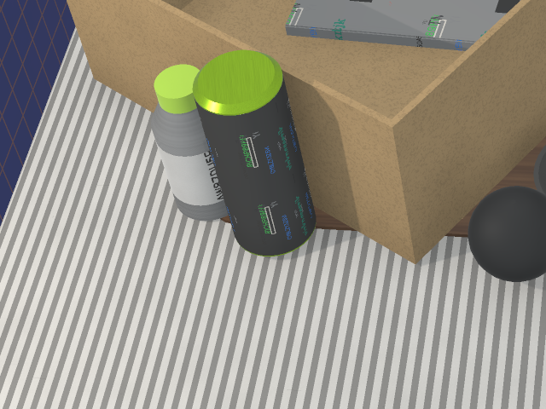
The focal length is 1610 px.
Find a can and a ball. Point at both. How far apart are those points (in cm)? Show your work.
Can: at (255, 152), depth ~ 93.2 cm
Ball: at (510, 233), depth ~ 91.9 cm
Gap across the image ~ 15.4 cm
Depth gap = 93.2 - 91.9 = 1.3 cm
Distance = sqrt(gap across the image**2 + depth gap**2) = sqrt(15.4**2 + 1.3**2) = 15.5 cm
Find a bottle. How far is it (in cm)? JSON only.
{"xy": [185, 146], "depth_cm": 98.5}
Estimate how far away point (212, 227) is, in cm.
103.5
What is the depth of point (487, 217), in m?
0.928
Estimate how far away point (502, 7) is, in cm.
110.5
